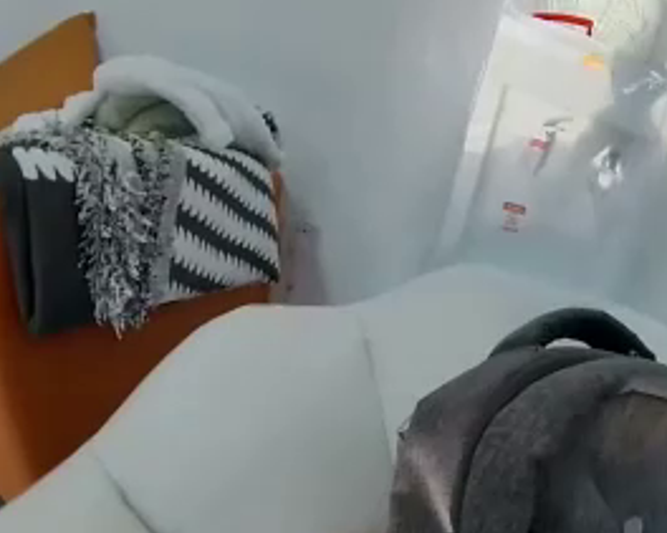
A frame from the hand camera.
Can you tell how far the point at column 198, row 228 is from the camera (millimetres)?
Looking through the camera, the point at column 198, row 228 is about 515 mm away.

Estimate the camera's range to the point at column 327, row 491. [millimetres]
As far as I can tell, the point at column 327, row 491 is 263 mm from the camera.

how much further is the point at column 352, row 221 than the point at column 291, row 503 from the cam
[millimetres]
The offset in depth of the point at column 352, row 221 relative to the point at column 291, row 503 is 613 mm.

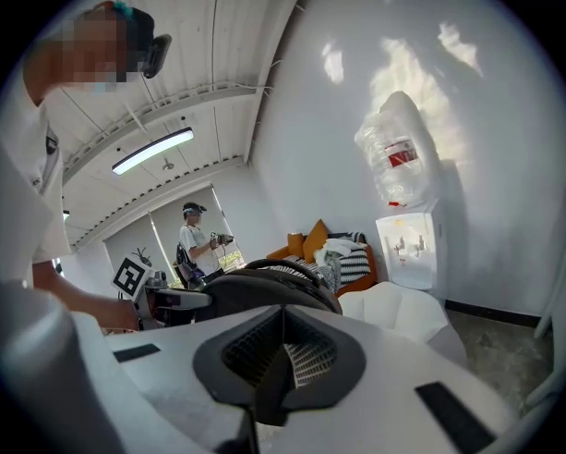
Can you tell how far the point at column 250, row 195 is from the camera (millimetres)?
Looking through the camera, the point at column 250, row 195 is about 3145 mm away.

Estimate the camera's range to the point at column 297, row 106. [millimetres]
As far as I can tell, the point at column 297, row 106 is 1207 mm from the camera.

how much further is the point at column 274, row 139 than the point at column 329, row 333 from the cam
[millimetres]
The offset in depth of the point at column 274, row 139 relative to the point at column 329, row 333 is 1801 mm.

